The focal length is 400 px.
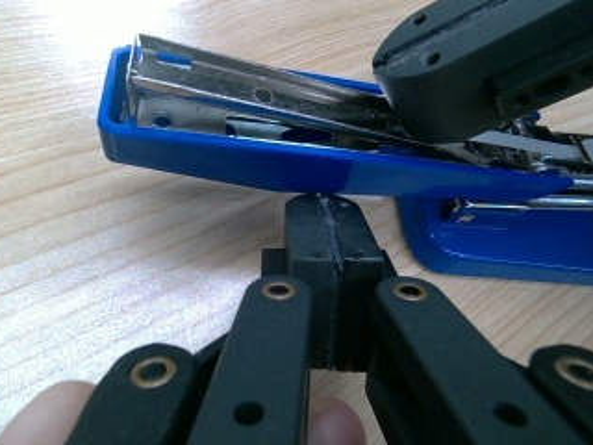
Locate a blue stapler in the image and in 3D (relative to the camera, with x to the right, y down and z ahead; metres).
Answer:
(256, 162), at (-0.008, -0.012, 0.080)

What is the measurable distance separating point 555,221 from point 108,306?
13.1cm

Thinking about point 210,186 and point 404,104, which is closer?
point 404,104

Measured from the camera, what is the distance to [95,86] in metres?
0.124

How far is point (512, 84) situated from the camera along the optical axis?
0.073 meters

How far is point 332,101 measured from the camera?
0.086m

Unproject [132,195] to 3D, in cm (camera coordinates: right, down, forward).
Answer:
(-4.5, -0.7, 10.9)

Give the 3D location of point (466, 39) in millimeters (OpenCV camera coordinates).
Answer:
(30, -32, 72)

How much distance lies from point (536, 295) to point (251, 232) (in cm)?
8.9

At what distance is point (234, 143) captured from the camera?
0.243 ft

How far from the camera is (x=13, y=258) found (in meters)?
0.093

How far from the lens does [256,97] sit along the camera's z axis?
78 mm

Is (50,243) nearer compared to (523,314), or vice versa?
(50,243)

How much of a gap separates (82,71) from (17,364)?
0.090m

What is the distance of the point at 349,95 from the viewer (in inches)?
3.45

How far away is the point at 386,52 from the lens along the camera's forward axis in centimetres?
8.4

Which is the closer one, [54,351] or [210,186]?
[54,351]
